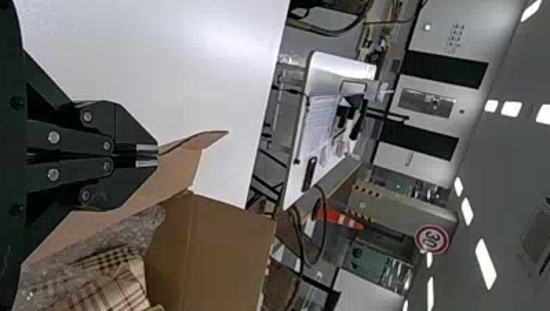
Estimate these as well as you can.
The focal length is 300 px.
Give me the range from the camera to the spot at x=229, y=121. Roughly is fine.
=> Roughly 45 centimeters from the viewpoint.
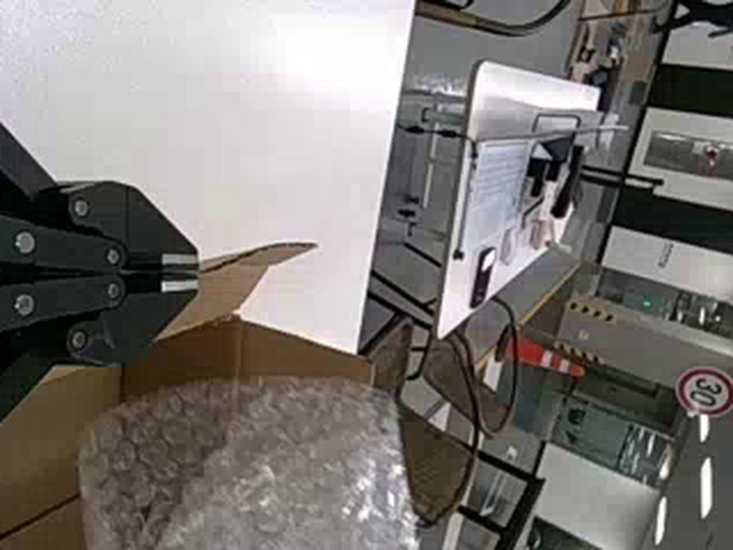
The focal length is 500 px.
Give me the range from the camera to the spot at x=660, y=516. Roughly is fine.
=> Roughly 769 centimeters from the viewpoint.
